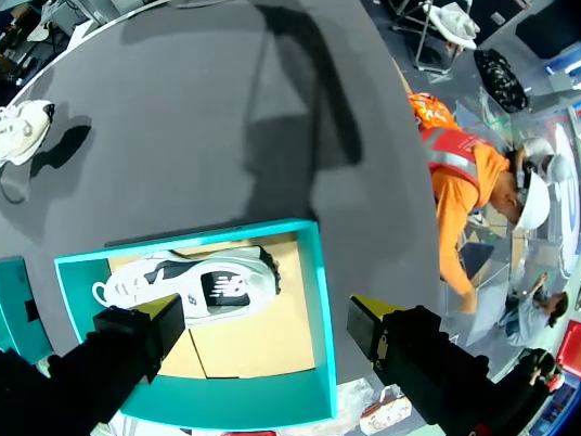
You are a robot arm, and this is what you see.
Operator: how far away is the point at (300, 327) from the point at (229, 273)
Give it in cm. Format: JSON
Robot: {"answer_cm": 16.2}
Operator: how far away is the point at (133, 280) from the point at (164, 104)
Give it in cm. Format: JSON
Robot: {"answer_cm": 31.1}
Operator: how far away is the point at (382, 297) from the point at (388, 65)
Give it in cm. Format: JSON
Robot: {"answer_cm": 47.3}
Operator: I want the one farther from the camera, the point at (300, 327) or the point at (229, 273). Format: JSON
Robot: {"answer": "point at (300, 327)"}
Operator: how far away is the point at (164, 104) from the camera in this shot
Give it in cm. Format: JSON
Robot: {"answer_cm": 34.1}
